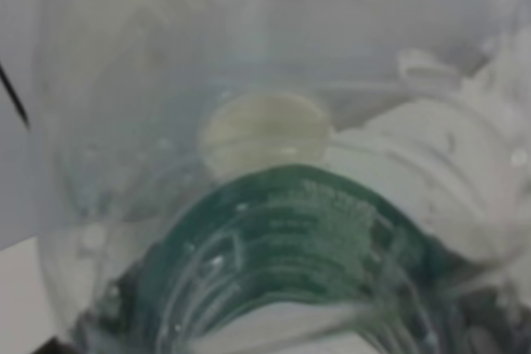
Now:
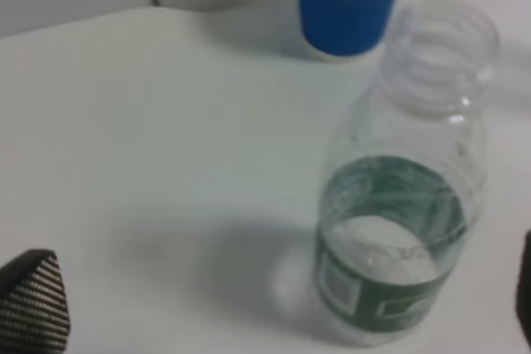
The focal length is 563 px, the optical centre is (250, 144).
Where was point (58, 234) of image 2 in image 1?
out of view
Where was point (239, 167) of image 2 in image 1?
out of view
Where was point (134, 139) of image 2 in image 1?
out of view
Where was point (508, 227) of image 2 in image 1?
out of view
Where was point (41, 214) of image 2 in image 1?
out of view
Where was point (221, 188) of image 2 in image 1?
out of view
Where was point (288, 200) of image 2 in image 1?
out of view
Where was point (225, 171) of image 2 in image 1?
out of view
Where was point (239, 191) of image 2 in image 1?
out of view
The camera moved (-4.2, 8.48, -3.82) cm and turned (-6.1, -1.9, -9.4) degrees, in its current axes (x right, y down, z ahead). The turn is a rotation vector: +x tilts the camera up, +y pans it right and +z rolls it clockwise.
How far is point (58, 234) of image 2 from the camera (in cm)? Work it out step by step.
Match in image 1: out of view, so can't triangulate
Depth by eye ≈ 29.3 cm
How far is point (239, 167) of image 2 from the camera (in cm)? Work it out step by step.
Match in image 1: out of view, so can't triangulate
Depth by eye ≈ 32.6 cm
